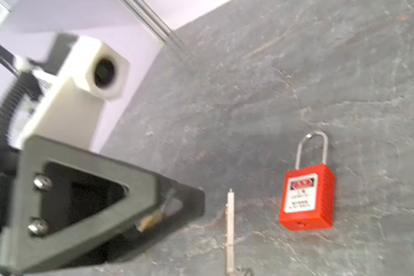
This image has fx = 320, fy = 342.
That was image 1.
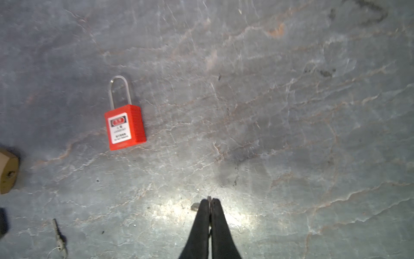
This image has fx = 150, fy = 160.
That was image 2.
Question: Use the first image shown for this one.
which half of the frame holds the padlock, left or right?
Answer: right

